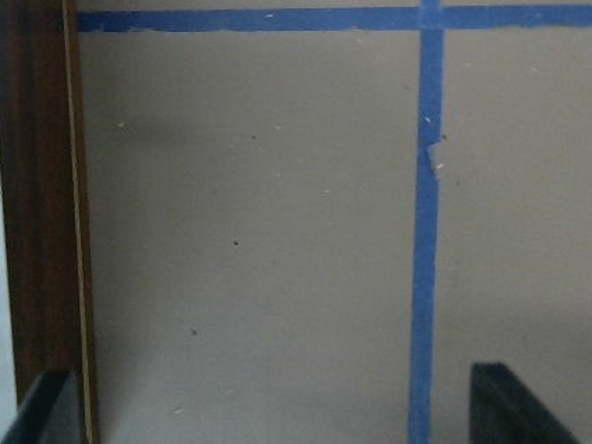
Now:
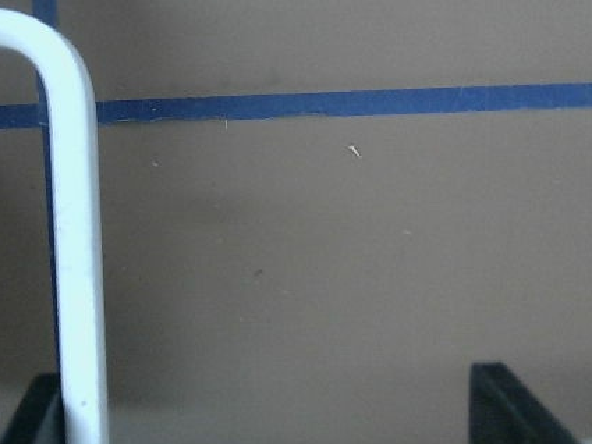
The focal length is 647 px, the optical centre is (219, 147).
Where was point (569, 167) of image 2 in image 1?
out of view
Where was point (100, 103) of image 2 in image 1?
[481, 7]
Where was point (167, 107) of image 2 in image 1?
[553, 14]
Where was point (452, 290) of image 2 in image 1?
out of view
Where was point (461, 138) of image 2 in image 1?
out of view
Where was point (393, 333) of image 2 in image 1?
out of view
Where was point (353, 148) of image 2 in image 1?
out of view
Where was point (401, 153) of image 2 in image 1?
out of view
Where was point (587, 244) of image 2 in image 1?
out of view
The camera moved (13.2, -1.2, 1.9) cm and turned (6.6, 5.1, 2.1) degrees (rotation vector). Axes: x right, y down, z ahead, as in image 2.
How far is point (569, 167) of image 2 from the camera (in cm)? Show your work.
Same point in image 1: out of view, so can't triangulate
Depth by eye ≈ 25.1 cm
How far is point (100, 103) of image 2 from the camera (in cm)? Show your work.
Same point in image 1: (481, 7)
Lens distortion: small
Corrected for the turn = (481, 7) rotated by (-6.6, -5.1, -2.1) degrees = (408, 79)
Disparity in x = 408 − 100 = 308 px
Pixels from centre = 408 − 219 = 189 px
Depth = (focal length × move right − pixels from centre × move ahead) ÷ disparity = (647 × 13.2 − 189 × 1.9) ÷ 308 = (8540.4 − 359.1) ÷ 308 = 8181.3 ÷ 308 = 26.6 cm
